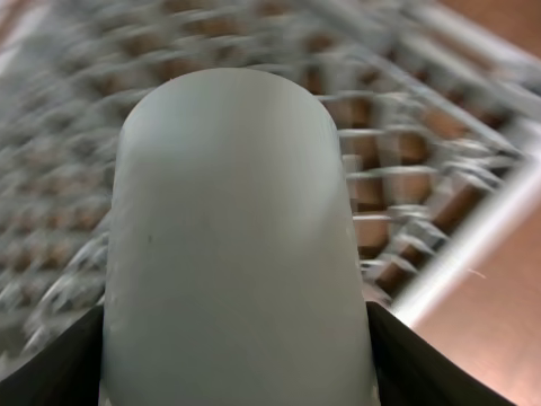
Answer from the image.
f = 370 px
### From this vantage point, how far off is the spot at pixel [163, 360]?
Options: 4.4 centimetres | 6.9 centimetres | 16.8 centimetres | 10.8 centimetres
6.9 centimetres

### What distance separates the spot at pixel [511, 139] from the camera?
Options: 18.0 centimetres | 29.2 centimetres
29.2 centimetres

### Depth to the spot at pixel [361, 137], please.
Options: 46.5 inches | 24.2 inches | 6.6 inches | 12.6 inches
12.6 inches

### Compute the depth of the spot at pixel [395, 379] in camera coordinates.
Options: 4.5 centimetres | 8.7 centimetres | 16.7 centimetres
8.7 centimetres

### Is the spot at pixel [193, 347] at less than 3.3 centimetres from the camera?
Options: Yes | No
No

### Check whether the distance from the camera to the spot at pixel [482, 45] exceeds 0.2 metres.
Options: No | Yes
Yes

